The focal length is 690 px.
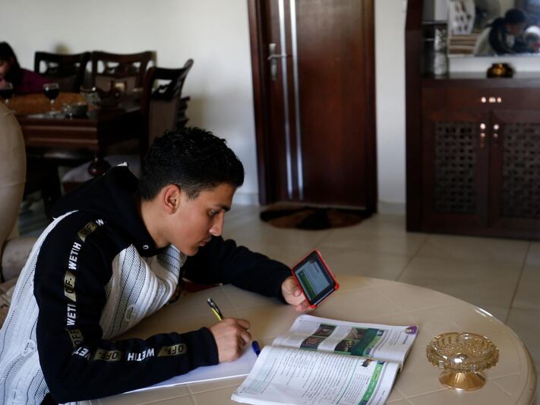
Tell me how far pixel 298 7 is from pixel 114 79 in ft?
4.36

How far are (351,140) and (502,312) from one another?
173cm

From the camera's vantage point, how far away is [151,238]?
57.9 inches

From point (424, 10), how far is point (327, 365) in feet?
9.42

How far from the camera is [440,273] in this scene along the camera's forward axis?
3.23 m

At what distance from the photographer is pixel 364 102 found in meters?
4.13

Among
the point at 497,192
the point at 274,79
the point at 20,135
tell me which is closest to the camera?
the point at 20,135

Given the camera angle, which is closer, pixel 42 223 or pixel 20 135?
pixel 20 135

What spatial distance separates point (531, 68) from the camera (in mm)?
3720

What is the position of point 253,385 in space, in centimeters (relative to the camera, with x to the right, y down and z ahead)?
(-3, 34, 126)

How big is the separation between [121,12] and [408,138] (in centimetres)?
225

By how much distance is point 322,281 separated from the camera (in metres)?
1.59

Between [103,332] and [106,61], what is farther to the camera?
[106,61]

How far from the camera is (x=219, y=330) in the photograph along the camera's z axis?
1368 mm

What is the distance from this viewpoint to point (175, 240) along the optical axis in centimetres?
146

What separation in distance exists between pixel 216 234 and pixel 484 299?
1819mm

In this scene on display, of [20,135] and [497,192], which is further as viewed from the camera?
[497,192]

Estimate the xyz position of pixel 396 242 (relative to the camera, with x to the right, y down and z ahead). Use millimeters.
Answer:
(684, 213, 3696)

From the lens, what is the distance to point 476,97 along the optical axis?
349cm

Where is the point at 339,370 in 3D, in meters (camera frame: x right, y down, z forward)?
(0.13, 0.31, 1.27)

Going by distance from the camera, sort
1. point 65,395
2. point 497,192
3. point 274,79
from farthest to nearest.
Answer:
point 274,79 → point 497,192 → point 65,395

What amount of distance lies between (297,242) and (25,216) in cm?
195

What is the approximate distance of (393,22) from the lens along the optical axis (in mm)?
3909
